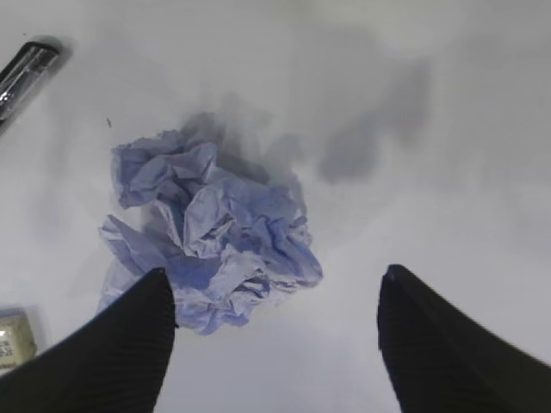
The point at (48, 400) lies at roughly 6 cm from the camera.
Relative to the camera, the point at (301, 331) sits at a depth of 20 cm.
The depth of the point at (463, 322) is 9 cm.
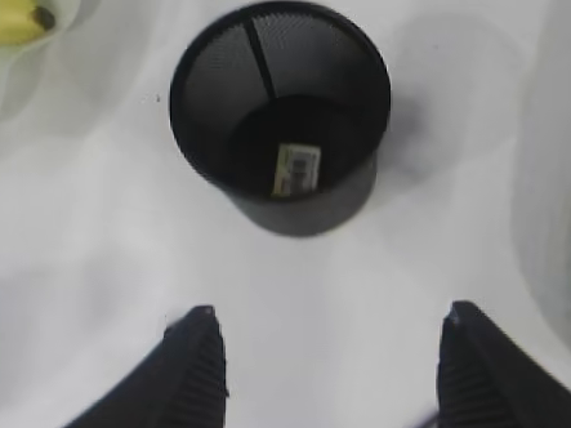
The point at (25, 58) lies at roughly 36 cm from the camera.
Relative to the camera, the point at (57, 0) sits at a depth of 33 cm.
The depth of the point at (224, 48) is 25 cm.
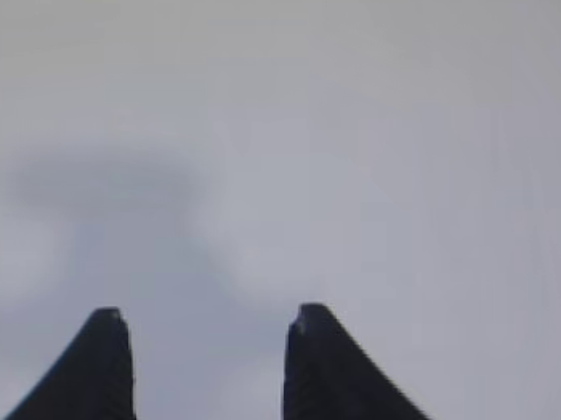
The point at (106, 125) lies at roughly 44 cm from the camera.
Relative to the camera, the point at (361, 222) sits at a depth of 42 cm.
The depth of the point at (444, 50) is 45 cm.
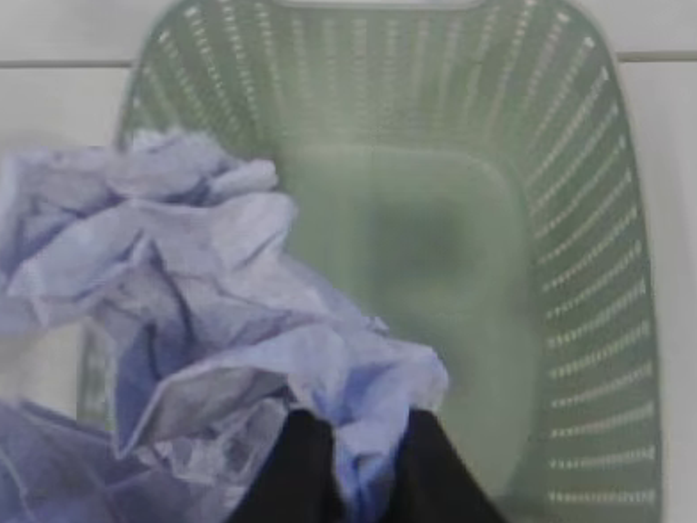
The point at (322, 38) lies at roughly 30 cm from the camera.
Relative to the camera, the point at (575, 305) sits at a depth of 29 cm.
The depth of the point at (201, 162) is 13 cm.
